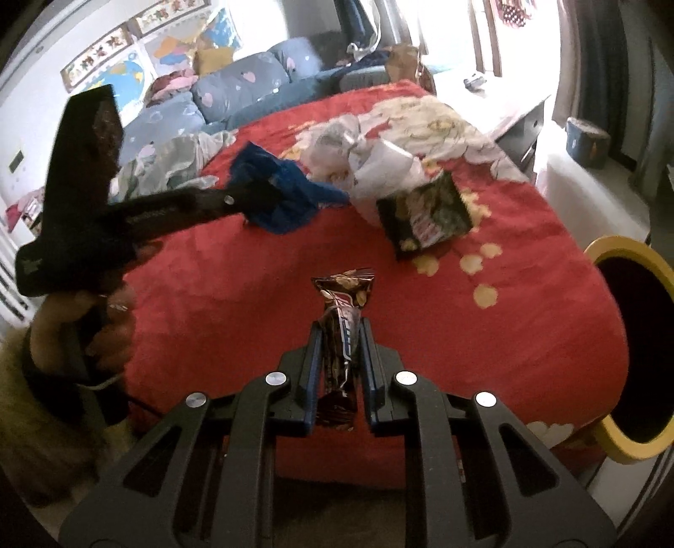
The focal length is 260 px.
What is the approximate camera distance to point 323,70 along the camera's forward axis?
225.0 cm

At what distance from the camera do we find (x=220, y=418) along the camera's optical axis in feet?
0.203

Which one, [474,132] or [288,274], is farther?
[474,132]

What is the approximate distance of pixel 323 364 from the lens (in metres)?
0.102

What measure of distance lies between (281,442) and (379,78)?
1958 mm

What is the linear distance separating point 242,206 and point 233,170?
1.45 inches

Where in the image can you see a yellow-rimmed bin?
(632,363)

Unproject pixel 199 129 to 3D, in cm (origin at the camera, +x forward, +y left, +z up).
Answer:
(191.2, 127.8, 129.1)

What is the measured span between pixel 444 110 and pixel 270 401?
0.450 metres

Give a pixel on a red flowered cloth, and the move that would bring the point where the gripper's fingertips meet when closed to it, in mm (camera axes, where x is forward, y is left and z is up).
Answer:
[236,287], offset (86, 89, 20)

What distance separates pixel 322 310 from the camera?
0.178 metres

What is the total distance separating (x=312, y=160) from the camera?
26.4cm

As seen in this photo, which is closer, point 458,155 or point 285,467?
point 285,467

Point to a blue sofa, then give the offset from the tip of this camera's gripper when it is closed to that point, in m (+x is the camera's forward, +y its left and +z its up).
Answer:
(236, 93), offset (1.852, 0.987, 1.748)

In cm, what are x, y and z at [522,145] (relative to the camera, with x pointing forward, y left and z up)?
(80.0, -78.5, 52.2)

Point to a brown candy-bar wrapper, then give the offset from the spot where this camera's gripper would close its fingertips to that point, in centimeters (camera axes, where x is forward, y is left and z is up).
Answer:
[343,321], offset (-1.8, -0.2, 1.4)

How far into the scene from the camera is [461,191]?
0.719 ft

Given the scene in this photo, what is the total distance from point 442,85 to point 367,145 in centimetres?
121.1

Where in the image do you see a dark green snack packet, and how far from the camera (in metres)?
[426, 219], 0.178 metres

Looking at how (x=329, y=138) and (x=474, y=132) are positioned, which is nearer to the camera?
(x=329, y=138)

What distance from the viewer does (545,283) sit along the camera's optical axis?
13.5 cm

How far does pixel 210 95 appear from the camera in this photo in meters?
1.874
